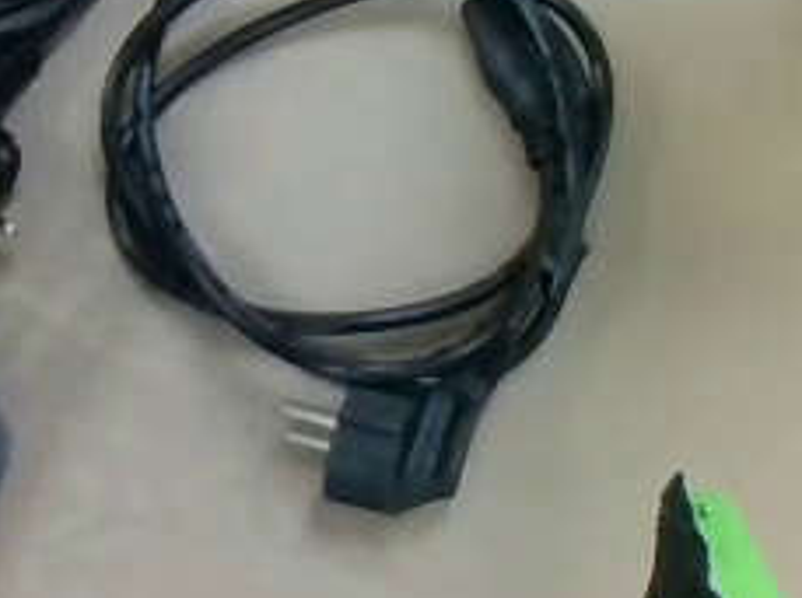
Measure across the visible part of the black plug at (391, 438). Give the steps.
True span ≈ 3.4 cm
Endpoints: (388, 387), (397, 513)
Apparent span = sqrt((397 - 388)^2 + (513 - 387)^2) = 126 px
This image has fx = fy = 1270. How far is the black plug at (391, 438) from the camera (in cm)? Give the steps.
Distance from the camera = focal length * true span / apparent span = 1270 * 3.4 / 126 = 34.3 cm
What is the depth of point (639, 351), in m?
0.382
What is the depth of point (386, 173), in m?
0.395
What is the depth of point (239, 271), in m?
0.383
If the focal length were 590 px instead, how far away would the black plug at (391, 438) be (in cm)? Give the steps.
Distance from the camera = focal length * true span / apparent span = 590 * 3.4 / 126 = 15.9 cm
